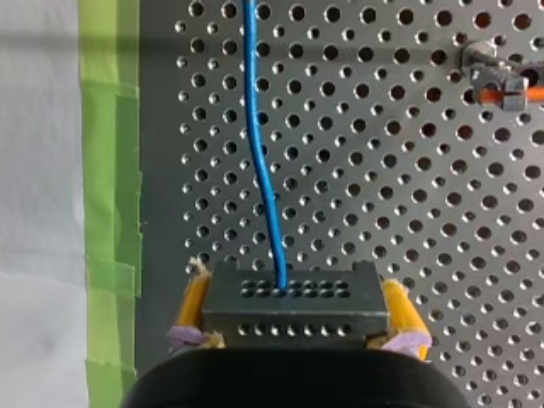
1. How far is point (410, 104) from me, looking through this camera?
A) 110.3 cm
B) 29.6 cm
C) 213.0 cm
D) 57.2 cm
B
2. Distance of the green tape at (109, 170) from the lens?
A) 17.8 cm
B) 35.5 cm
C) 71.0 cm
B
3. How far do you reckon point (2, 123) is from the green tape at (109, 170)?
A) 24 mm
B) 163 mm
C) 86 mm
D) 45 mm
C
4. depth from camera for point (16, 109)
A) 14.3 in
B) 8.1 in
A
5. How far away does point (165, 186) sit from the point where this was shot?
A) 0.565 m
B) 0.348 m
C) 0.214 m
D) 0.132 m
B
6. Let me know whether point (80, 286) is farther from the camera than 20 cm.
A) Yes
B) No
A
